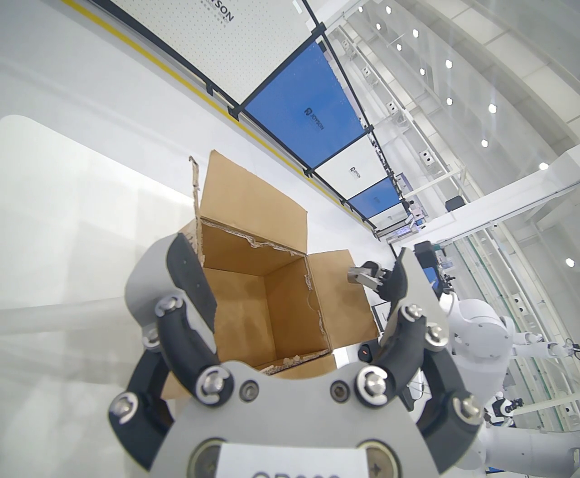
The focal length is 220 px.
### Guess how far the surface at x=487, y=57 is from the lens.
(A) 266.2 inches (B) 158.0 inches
B

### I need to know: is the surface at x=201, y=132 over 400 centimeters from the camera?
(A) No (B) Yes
A

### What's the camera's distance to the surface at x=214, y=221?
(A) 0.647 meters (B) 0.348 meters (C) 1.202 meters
B

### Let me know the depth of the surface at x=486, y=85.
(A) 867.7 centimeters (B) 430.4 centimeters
B

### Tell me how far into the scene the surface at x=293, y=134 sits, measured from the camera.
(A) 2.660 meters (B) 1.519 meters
A

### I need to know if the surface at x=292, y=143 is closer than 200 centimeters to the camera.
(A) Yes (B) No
B

